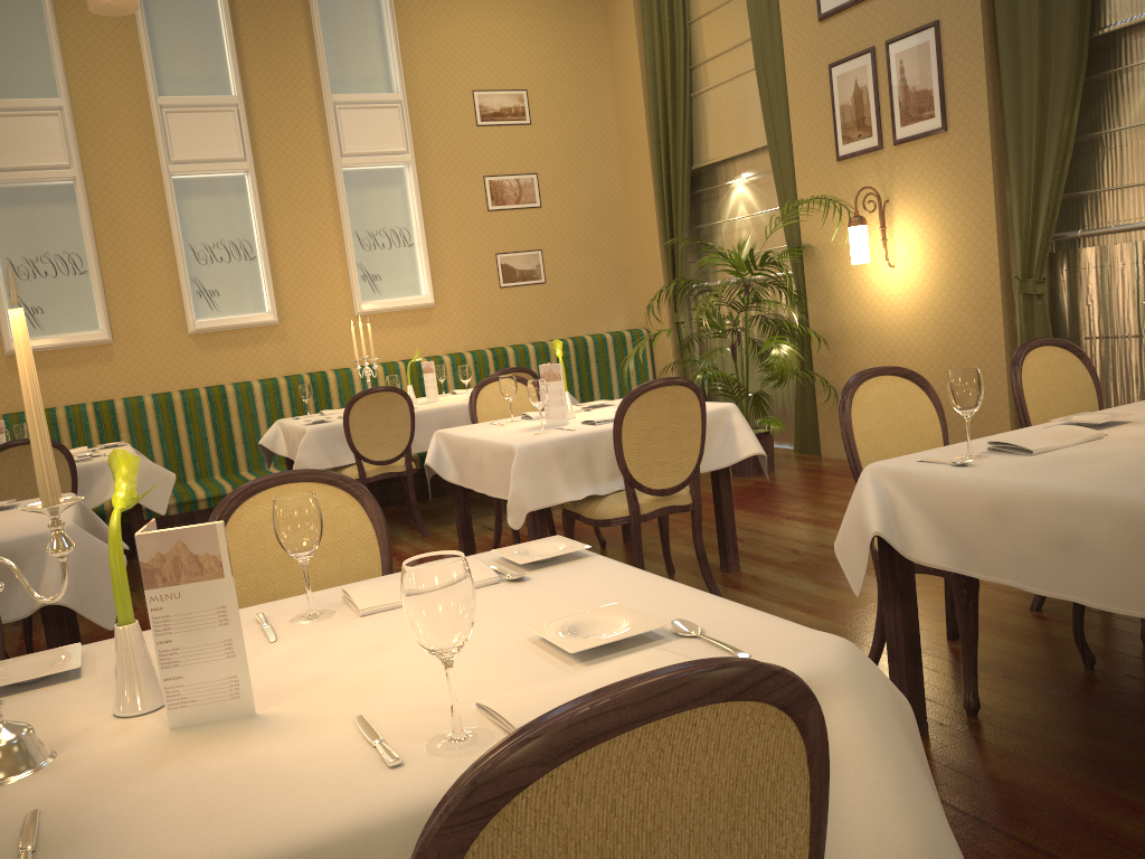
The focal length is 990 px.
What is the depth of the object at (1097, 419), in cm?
280.4
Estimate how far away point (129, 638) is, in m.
1.435
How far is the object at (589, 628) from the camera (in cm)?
150.2
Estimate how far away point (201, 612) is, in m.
1.331
